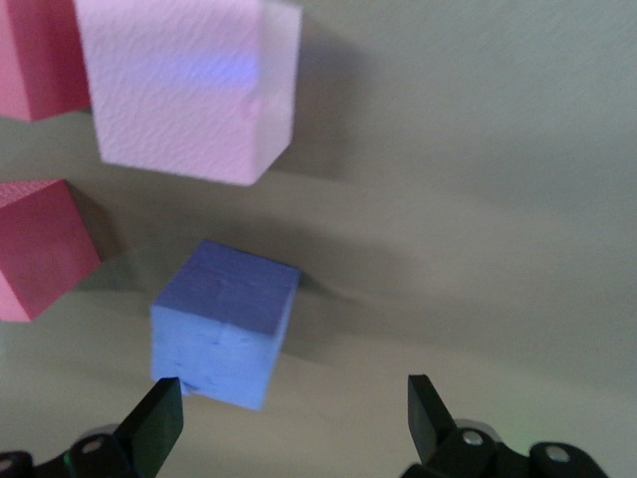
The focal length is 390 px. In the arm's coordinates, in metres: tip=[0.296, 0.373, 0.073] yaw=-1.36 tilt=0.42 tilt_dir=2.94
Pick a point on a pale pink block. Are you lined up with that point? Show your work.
Pale pink block: at (193, 77)
Spot straight below the gripper: (323, 279)
Error right in the image ≈ -0.032 m
Error up in the image ≈ 0.118 m
Image right, in the arm's axes = (cos(yaw), sin(yaw)) = (cos(-1.36), sin(-1.36)) = (0.209, -0.978)
Image up, in the arm's axes = (-sin(yaw), cos(yaw)) = (0.978, 0.209)
Move = error right × image right + error up × image up = -0.032 × (0.209, -0.978) + 0.118 × (0.978, 0.209) = (0.109, 0.056) m
Goal = tip + move = (0.296, 0.373) + (0.109, 0.056) = (0.405, 0.429) m
Length of the move = √(0.109² + 0.056²) = 0.123 m
Lined up (within 0.02 m)? 0.123 ≥ 0.02, so no
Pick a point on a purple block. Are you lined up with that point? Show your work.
Purple block: at (220, 318)
Spot straight below the gripper: (323, 279)
Error right in the image ≈ -0.039 m
Error up in the image ≈ 0.013 m, after correcting for the viewing angle (in raw pixels, the point is below the landing spot)
Image right, in the arm's axes = (cos(yaw), sin(yaw)) = (cos(-1.36), sin(-1.36)) = (0.209, -0.978)
Image up, in the arm's axes = (-sin(yaw), cos(yaw)) = (0.978, 0.209)
Move = error right × image right + error up × image up = -0.039 × (0.209, -0.978) + 0.013 × (0.978, 0.209) = (0.005, 0.041) m
Goal = tip + move = (0.296, 0.373) + (0.005, 0.041) = (0.301, 0.414) m
Length of the move = √(0.005² + 0.041²) = 0.041 m
Lined up (within 0.02 m)? 0.041 ≥ 0.02, so no
